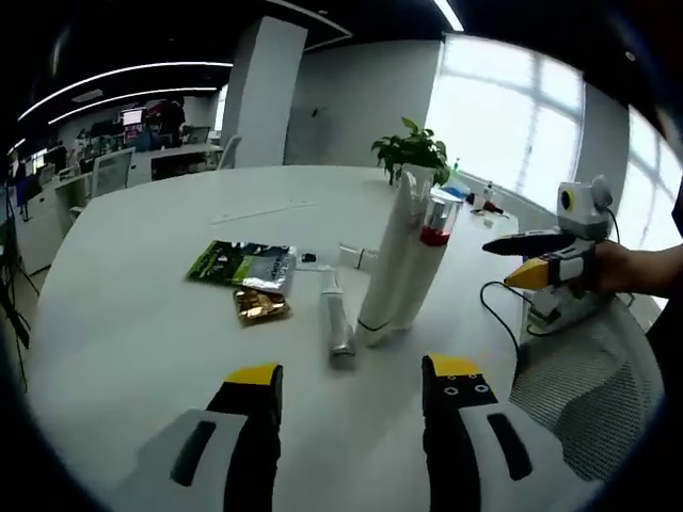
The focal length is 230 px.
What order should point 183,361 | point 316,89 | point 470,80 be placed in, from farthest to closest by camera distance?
1. point 316,89
2. point 470,80
3. point 183,361

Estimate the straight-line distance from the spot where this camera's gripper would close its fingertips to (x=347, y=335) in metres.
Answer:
0.09

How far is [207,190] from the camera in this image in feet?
1.98

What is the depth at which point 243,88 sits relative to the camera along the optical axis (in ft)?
6.38

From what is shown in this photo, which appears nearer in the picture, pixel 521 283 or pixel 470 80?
pixel 521 283

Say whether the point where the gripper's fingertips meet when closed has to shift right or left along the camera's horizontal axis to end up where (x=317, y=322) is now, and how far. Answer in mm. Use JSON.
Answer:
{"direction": "left", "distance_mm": 31}

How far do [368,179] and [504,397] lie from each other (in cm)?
110.9

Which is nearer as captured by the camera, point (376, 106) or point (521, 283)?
point (521, 283)

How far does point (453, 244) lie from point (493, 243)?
0.29 meters

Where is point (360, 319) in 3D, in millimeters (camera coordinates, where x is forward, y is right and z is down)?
(220, 14, 64)

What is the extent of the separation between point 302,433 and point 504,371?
25.3cm

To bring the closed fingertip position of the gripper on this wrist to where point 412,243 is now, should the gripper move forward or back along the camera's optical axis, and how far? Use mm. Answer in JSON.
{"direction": "forward", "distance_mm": 58}

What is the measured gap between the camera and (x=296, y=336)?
0.23 metres

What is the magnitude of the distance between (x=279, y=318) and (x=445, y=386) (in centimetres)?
21.2

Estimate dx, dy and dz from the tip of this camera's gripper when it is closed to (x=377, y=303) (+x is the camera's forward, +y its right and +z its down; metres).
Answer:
(0.077, 0.031, -0.007)

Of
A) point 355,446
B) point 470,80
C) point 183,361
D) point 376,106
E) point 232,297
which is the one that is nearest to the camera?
point 355,446

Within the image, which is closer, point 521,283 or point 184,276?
point 521,283

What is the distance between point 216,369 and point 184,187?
0.72 m

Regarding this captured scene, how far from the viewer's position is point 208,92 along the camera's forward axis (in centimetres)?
371.0

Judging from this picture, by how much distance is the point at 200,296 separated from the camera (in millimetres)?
246

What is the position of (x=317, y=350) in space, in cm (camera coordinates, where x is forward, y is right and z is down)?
(22.0, -3.0, 9.9)

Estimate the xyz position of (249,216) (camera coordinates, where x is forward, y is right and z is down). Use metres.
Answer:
(0.480, -0.222, -0.090)

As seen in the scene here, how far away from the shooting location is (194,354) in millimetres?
175

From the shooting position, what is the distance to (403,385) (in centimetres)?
19.5

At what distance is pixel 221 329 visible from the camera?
0.21 metres

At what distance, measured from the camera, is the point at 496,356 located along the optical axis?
234mm

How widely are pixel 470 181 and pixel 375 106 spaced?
1.54m
